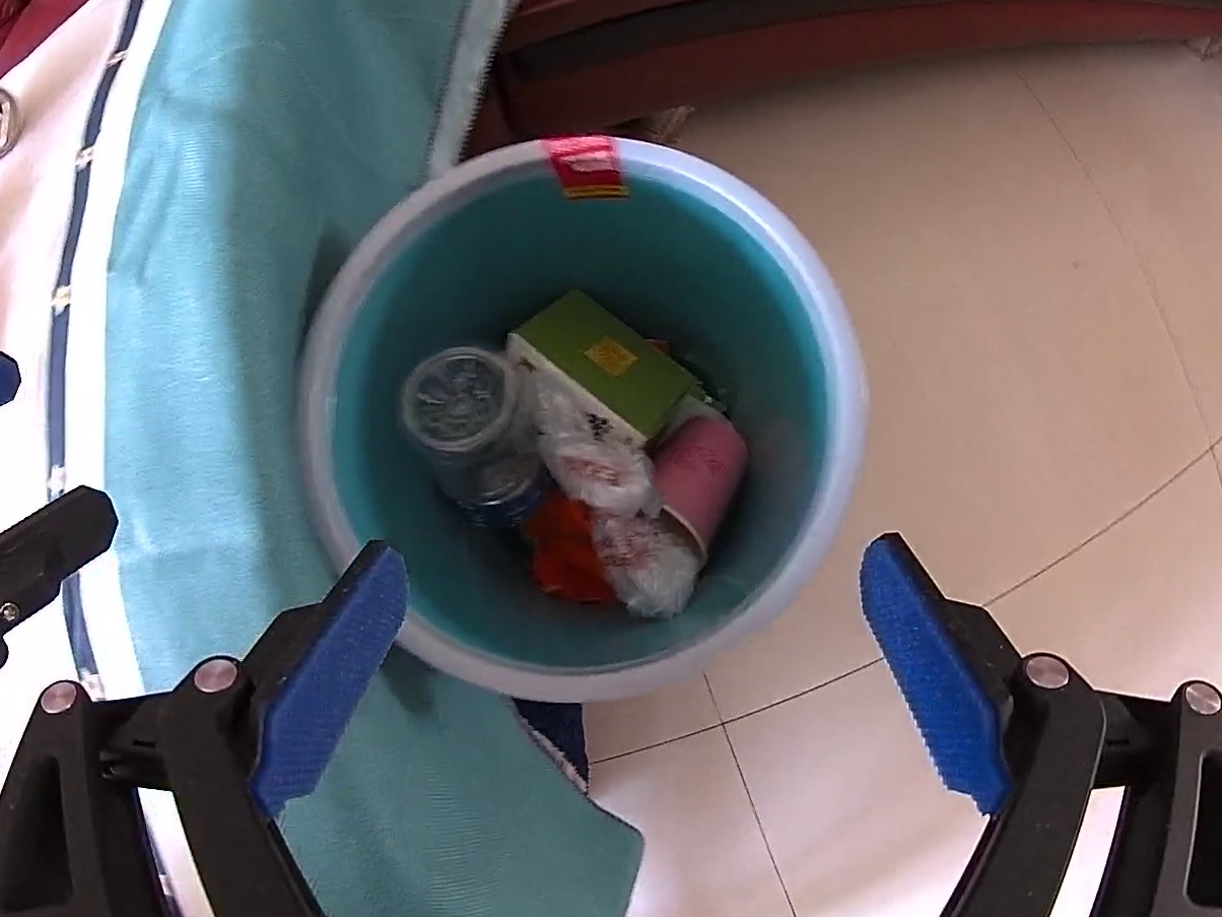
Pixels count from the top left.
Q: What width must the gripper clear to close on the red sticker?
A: The red sticker measures 1.2 in across.
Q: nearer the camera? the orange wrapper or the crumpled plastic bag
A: Comparing how far the orange wrapper and the crumpled plastic bag are from the camera, the nearer is the crumpled plastic bag.
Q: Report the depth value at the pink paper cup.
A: The estimated depth of the pink paper cup from the camera is 14.4 in.
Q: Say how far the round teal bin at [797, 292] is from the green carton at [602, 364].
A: Going straight from the round teal bin to the green carton covers 5.2 in.
